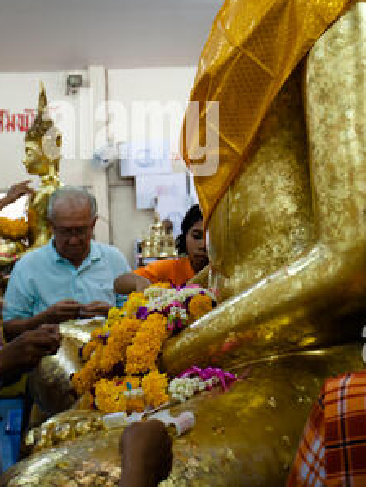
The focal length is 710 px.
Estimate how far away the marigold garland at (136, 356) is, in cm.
161.9
